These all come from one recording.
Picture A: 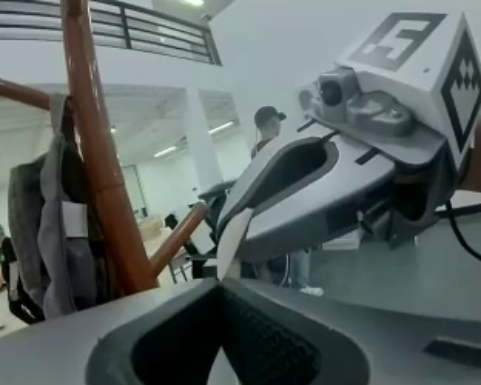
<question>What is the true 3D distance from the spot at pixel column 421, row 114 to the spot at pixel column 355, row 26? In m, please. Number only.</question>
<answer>2.934</answer>
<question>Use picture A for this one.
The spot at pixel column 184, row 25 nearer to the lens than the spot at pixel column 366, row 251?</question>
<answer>no</answer>
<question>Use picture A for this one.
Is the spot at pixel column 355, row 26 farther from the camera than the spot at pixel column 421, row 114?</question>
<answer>yes</answer>
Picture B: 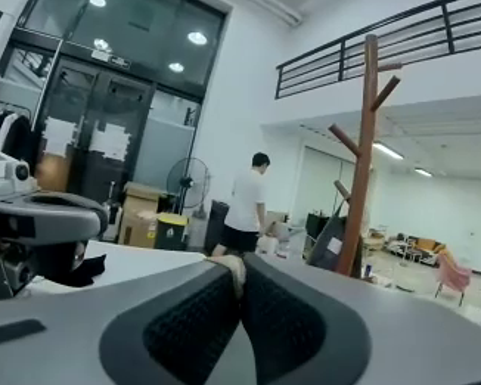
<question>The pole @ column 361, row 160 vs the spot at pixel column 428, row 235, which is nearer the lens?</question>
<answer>pole @ column 361, row 160</answer>
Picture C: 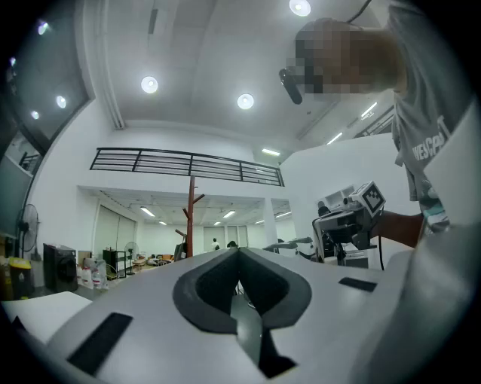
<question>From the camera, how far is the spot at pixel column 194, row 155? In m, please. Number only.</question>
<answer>3.047</answer>
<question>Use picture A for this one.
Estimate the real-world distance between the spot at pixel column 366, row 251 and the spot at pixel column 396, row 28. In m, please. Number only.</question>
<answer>2.654</answer>
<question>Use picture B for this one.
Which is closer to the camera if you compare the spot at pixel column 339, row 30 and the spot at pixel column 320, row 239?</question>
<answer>spot at pixel column 320, row 239</answer>
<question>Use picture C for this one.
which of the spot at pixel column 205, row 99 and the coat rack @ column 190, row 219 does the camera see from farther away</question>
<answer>spot at pixel column 205, row 99</answer>
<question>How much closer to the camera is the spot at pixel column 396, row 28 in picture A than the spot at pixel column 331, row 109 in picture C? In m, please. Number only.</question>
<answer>3.162</answer>
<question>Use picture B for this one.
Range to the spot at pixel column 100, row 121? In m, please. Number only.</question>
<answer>3.048</answer>
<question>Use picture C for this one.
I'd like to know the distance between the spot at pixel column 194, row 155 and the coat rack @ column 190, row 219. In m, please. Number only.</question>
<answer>2.888</answer>
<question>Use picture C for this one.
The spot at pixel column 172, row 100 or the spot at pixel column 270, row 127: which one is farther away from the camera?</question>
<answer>spot at pixel column 270, row 127</answer>
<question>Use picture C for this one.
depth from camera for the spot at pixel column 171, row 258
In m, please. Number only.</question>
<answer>4.937</answer>
